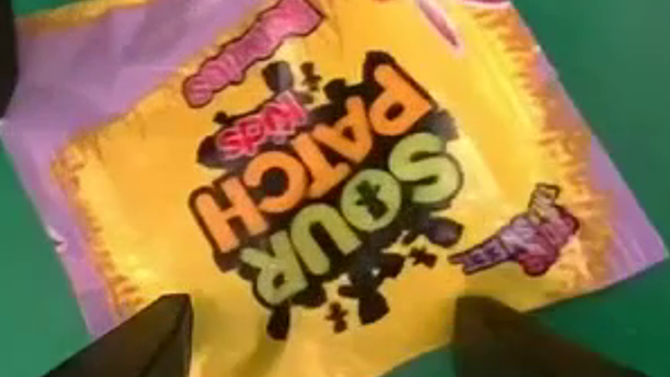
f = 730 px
distance camera to pixel (628, 247) = 4 inches
camera-to-pixel (420, 156) distance = 4 inches
pixel (409, 89) range from camera = 4 inches
pixel (459, 147) depth value = 4 inches
pixel (601, 335) distance from viewpoint = 4 inches
pixel (190, 328) z distance from camera = 4 inches
Euclidean pixel (459, 147)–pixel (628, 247) = 1 inch
point-to-point distance pixel (190, 328)–pixel (409, 89) = 2 inches
